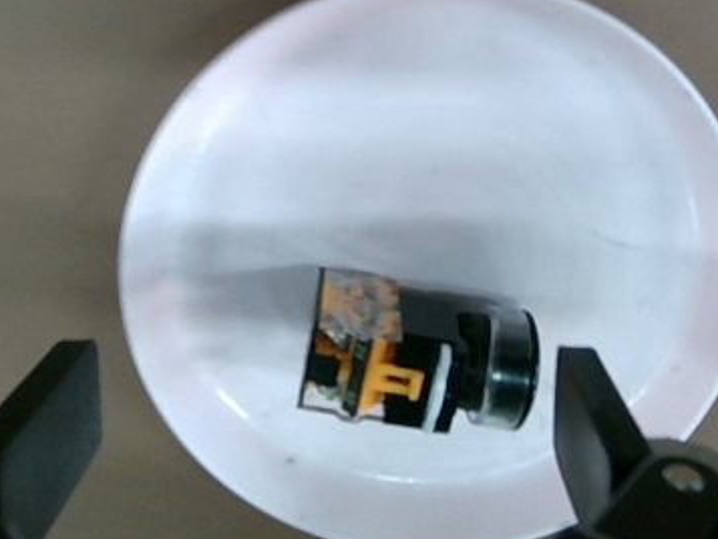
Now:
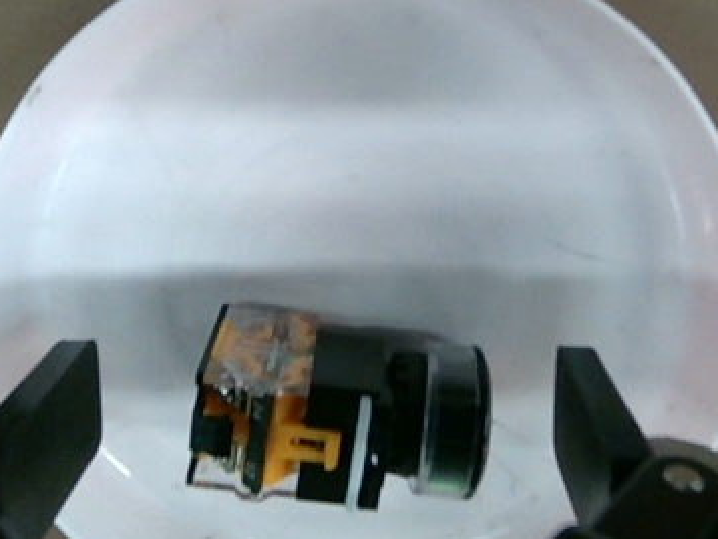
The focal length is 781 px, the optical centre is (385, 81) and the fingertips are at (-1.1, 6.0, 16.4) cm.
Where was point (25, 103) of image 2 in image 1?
[185, 100]
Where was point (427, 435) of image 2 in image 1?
[489, 378]
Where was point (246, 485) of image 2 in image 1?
[345, 410]
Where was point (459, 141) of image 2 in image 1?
[520, 143]
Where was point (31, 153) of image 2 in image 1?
[181, 138]
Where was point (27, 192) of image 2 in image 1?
[174, 167]
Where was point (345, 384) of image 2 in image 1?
[428, 334]
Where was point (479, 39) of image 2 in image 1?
[543, 64]
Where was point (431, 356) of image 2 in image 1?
[492, 317]
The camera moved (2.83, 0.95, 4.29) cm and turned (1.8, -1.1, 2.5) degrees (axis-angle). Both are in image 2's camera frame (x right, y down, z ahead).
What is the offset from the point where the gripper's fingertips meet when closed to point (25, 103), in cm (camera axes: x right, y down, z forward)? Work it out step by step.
In image 1: (185, 100)
Lens distortion: small
With the camera's turn undone = (185, 100) rotated by (-1.8, 1.1, -2.5) degrees = (202, 133)
Disparity in x = 202 − 25 = 177 px
Pixels from centre = 202 − 385 = -183 px
Depth = (focal length × move right − pixels from centre × move ahead) ÷ disparity = (781 × 2.83 − (-183) × 4.29) ÷ 177 = (2210.23 − (-785.07)) ÷ 177 = 2995.3 ÷ 177 = 16.9 cm
Right of the camera = (x − centre x) × depth ÷ focal length = (25 − 385) × 16.9 ÷ 781 = -7.8 cm
Down from the camera = (y − centre y) × depth ÷ focal length = (103 − 81) × 16.9 ÷ 781 = 0.5 cm
Offset = (right, down, depth) − fingertips = (-7.8, 0.5, 16.9) − (-1.1, 6.0, 16.4) = (-6.7, -5.5, 0.5) cm
Between the fingers? no
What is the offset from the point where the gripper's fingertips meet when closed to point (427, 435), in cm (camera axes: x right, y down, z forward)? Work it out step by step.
In image 1: (489, 378)
Lens distortion: small
With the camera's turn undone = (489, 378) rotated by (-1.8, 1.1, -2.5) degrees = (519, 402)
Disparity in x = 519 − 427 = 92 px
Pixels from centre = 519 − 385 = 134 px
Depth = (focal length × move right − pixels from centre × move ahead) ÷ disparity = (781 × 2.83 − 134 × 4.29) ÷ 92 = (2210.23 − 574.86) ÷ 92 = 1635.37 ÷ 92 = 17.8 cm
Right of the camera = (x − centre x) × depth ÷ focal length = (427 − 385) × 17.8 ÷ 781 = 1.0 cm
Down from the camera = (y − centre y) × depth ÷ focal length = (435 − 81) × 17.8 ÷ 781 = 8.1 cm
Offset = (right, down, depth) − fingertips = (1.0, 8.1, 17.8) − (-1.1, 6.0, 16.4) = (2.1, 2.1, 1.4) cm
Between the fingers? no
